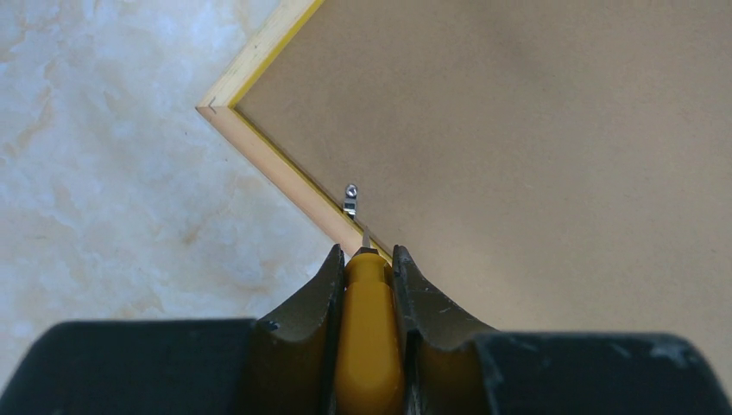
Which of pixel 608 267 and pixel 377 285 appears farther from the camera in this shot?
pixel 608 267

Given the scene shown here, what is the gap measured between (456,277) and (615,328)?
0.105 meters

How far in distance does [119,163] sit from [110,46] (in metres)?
0.077

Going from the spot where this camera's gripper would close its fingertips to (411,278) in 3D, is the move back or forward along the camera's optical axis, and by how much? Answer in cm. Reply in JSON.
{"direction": "back", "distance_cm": 3.7}

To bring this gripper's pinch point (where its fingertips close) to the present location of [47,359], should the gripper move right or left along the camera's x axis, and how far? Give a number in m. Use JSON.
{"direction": "left", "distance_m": 0.028}

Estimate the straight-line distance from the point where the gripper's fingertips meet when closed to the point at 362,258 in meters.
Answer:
0.022

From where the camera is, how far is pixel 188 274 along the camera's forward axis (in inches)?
10.22

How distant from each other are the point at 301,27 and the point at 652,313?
0.912 feet

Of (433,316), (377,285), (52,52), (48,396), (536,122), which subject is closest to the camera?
(48,396)

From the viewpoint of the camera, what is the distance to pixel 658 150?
215 millimetres

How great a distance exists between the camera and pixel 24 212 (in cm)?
26.4

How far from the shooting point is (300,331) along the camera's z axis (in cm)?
7.3

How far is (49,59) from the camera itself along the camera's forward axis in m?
0.247

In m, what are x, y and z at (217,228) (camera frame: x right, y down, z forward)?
(-0.105, 0.014, 0.253)

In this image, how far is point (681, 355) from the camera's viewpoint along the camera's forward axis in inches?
1.31

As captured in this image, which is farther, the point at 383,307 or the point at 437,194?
the point at 437,194

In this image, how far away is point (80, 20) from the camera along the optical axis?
0.242 meters

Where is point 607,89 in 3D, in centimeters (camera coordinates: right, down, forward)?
(13.6, -6.8, 21.3)

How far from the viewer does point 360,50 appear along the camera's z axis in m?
0.223

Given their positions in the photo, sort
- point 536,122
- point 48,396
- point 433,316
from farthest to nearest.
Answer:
point 536,122, point 433,316, point 48,396

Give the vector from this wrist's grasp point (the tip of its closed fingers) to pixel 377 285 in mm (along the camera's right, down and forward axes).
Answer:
(2, 4, -37)

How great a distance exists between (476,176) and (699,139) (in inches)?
5.02

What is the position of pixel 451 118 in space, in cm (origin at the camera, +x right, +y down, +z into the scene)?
(4.8, -5.3, 22.3)

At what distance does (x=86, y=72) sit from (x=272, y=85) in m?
0.131

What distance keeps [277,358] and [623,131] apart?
9.49 inches

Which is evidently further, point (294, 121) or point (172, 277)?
point (172, 277)

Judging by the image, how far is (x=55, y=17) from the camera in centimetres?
24.3
